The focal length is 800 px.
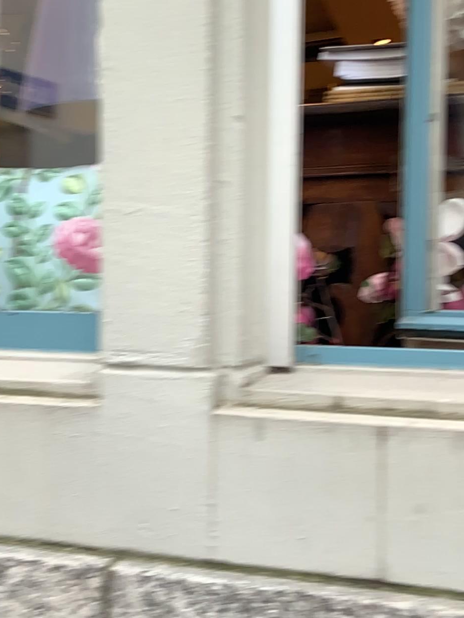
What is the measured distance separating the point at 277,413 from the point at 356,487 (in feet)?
0.31

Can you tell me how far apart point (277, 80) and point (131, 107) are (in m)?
0.15

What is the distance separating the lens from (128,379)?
2.53 ft

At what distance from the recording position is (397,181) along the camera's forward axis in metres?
1.42

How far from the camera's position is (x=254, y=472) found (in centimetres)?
72

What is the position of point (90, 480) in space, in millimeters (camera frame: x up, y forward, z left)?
(-165, 775, 135)

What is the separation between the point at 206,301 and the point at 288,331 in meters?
0.10

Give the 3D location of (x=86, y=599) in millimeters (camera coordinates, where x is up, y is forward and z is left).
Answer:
(-272, 756, 135)

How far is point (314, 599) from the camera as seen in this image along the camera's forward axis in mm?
690

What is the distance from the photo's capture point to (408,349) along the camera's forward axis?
889 millimetres

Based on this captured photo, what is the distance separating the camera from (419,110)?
1291 millimetres

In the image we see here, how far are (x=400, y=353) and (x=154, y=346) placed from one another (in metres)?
0.26

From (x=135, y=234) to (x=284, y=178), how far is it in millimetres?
159

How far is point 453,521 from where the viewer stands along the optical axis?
0.66 m

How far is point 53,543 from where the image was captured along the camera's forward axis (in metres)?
0.79

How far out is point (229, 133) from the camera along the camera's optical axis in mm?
781

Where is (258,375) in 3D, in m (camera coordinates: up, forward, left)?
(-0.07, 0.80, -0.03)
